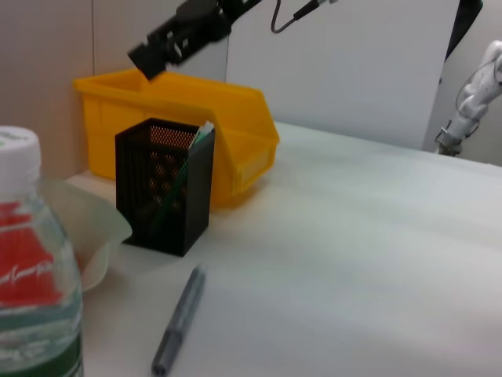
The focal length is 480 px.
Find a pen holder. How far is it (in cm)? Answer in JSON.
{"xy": [165, 174], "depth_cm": 42.9}
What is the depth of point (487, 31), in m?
2.417
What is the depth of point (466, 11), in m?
2.056
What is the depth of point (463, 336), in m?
0.393
